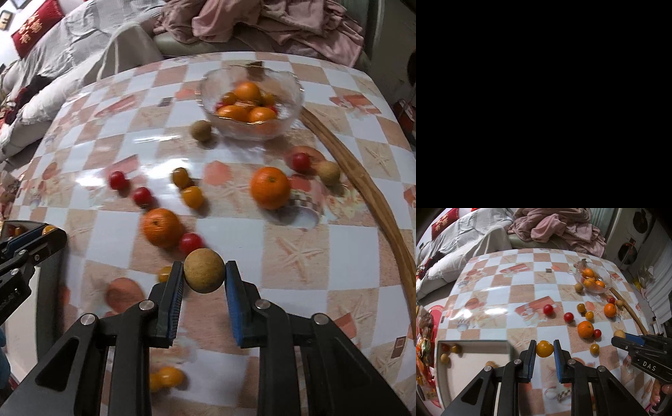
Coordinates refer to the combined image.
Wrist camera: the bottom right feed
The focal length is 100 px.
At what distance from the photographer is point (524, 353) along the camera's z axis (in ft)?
0.316

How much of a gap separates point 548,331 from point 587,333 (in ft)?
0.267

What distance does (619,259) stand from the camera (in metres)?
1.193

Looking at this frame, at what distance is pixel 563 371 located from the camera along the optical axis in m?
0.071

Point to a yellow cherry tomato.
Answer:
(545, 349)

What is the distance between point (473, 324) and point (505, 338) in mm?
97

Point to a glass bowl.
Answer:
[607,283]

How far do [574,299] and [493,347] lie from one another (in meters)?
0.225

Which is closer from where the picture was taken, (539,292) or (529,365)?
(529,365)

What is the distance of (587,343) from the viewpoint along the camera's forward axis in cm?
19.9

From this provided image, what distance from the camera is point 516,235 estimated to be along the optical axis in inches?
24.47

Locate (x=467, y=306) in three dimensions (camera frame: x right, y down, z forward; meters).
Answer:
(-0.219, -0.031, 0.214)

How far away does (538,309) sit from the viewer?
0.228 metres

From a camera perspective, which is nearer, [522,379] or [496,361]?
[522,379]

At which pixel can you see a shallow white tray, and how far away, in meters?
(480,357), 0.161 meters

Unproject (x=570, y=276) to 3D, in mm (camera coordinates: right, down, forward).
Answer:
(84, -136, 297)

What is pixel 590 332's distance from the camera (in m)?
0.183

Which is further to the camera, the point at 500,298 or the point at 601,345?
the point at 500,298

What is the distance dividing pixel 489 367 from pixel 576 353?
0.555 ft

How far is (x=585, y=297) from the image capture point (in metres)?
0.259
